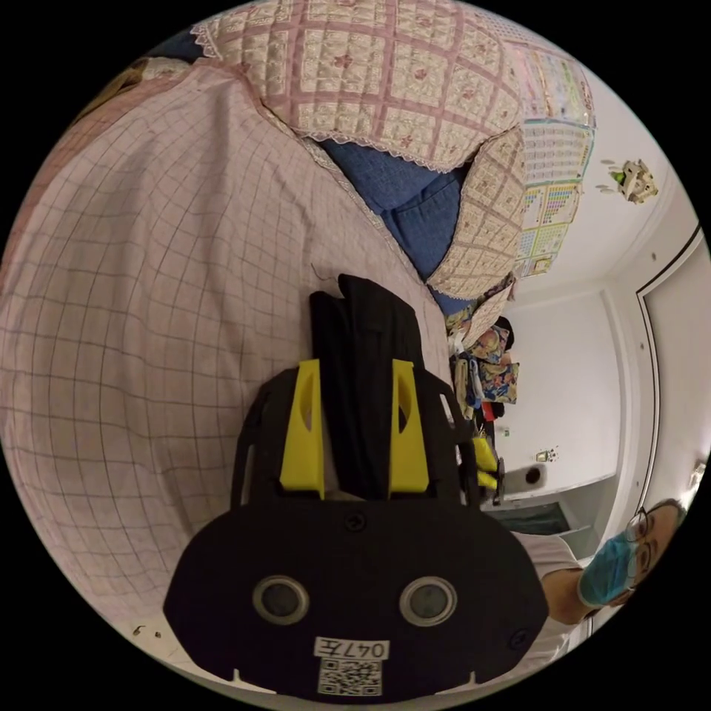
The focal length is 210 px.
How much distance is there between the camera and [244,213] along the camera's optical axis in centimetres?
16.3

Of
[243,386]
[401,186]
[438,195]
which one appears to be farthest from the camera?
[438,195]

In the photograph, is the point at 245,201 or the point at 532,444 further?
the point at 532,444

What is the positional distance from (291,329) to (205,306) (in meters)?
0.094

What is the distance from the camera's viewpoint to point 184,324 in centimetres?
11.8

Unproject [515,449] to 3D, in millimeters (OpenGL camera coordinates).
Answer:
(2465, -1368, -2521)

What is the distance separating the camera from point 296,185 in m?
0.239

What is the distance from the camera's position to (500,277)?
1.184 meters

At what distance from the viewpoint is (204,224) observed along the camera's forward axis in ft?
0.414

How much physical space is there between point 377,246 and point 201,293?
46.6cm

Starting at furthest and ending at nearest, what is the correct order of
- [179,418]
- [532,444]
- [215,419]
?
[532,444] > [215,419] > [179,418]

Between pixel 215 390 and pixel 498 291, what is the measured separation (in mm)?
1922

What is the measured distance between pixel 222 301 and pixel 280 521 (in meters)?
0.160

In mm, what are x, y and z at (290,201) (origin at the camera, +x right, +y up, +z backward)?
(-91, 220, -227)

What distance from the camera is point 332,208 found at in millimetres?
319

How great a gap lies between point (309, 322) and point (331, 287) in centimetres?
8.0

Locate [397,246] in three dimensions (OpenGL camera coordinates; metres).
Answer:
(0.153, 0.435, -0.716)

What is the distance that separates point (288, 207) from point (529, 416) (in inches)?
141.91

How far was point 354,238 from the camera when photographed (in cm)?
37.7

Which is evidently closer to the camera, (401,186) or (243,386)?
(243,386)

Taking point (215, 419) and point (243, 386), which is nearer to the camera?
point (215, 419)

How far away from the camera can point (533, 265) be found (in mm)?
1663

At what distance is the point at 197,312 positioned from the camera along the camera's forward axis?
0.418ft
